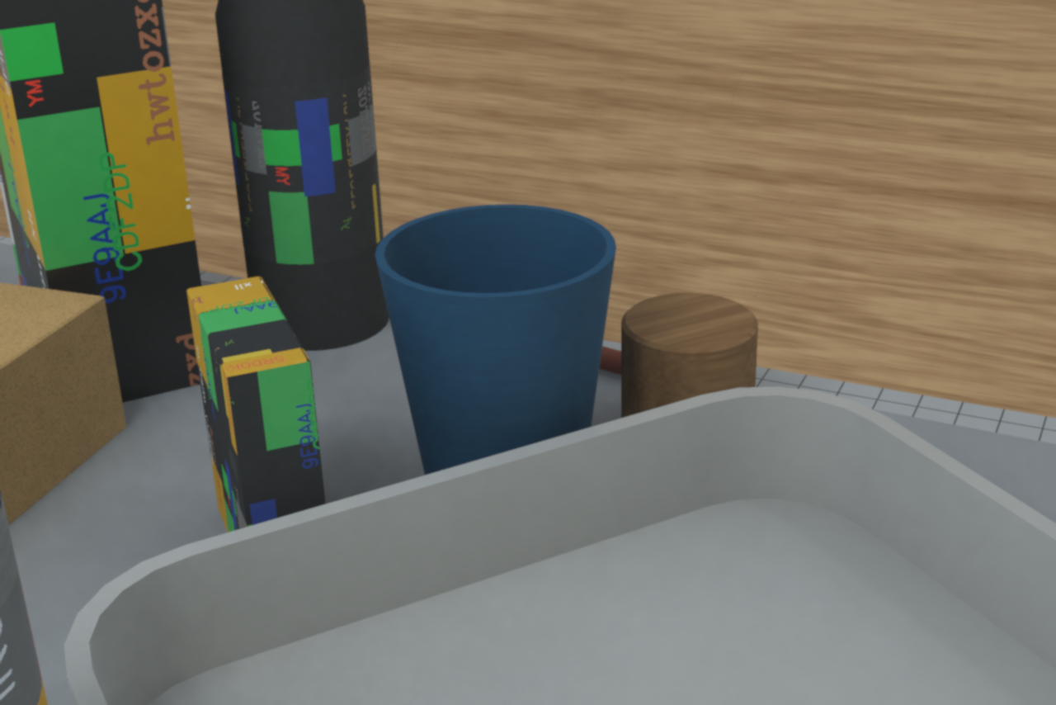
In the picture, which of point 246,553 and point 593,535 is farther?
point 593,535

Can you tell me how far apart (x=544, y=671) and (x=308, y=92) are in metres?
0.262

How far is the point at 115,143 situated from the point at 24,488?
0.131 meters

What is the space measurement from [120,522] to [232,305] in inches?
3.90

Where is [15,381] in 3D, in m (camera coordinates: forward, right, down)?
(0.507, -0.175, 0.010)

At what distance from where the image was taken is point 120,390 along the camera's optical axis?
567mm

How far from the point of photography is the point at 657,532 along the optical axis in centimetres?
49.4

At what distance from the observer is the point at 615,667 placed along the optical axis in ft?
1.417

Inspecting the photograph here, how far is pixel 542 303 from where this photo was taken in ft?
1.510

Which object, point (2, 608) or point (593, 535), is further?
point (593, 535)

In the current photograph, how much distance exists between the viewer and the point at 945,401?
1.891 ft

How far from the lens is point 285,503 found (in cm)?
45.1

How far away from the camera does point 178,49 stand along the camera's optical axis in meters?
1.109

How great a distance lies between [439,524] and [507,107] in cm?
59.8

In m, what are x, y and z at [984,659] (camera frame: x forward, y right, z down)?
(0.430, 0.132, 0.089)

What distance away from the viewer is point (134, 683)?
41.5 centimetres

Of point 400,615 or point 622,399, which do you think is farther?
point 622,399

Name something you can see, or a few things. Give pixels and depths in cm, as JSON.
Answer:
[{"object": "cup", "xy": [497, 343], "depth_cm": 46.5}]
